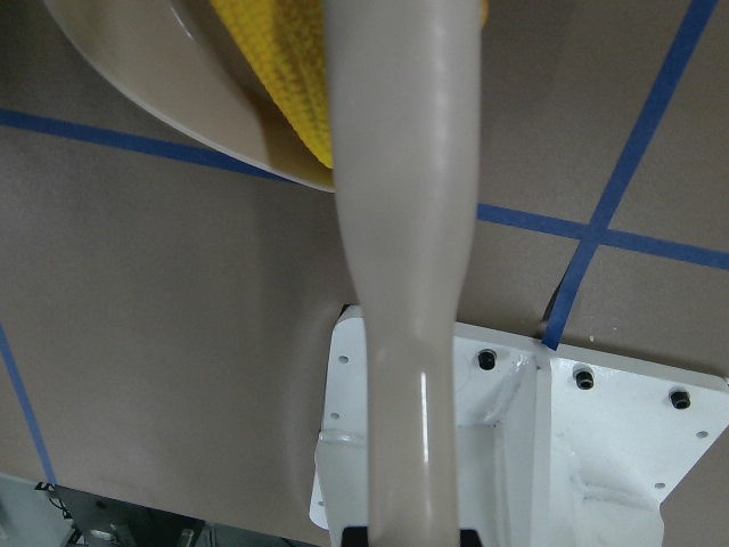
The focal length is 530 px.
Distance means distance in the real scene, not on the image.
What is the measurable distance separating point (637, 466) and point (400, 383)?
32.9 cm

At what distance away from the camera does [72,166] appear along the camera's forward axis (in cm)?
31.1

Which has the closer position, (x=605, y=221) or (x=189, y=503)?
(x=605, y=221)

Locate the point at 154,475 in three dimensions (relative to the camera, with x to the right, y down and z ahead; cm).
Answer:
(-19.6, 18.9, 48.8)

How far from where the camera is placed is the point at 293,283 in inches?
13.22

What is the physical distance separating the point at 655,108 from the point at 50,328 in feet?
1.37

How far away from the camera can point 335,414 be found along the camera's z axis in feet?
1.27

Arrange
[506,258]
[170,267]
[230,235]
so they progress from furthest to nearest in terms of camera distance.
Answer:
[170,267] → [230,235] → [506,258]

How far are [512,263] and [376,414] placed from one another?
20.4 centimetres

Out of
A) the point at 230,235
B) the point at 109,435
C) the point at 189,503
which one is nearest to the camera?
the point at 230,235

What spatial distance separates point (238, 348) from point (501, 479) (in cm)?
19.7

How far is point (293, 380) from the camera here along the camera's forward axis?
38.6 centimetres

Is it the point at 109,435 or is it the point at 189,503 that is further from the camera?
the point at 189,503

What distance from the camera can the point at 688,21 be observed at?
222 mm

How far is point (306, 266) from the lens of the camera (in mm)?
327

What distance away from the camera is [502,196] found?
0.28 m

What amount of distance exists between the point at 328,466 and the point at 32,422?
28.5 centimetres

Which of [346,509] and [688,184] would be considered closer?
[688,184]

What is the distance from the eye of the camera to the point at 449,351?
0.12 metres

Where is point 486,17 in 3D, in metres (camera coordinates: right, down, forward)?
(0.053, -0.112, 0.233)

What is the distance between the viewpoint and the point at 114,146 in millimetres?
300

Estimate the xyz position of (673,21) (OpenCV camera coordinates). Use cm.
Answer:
(13.1, -10.7, 22.3)

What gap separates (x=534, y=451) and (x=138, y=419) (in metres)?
0.33
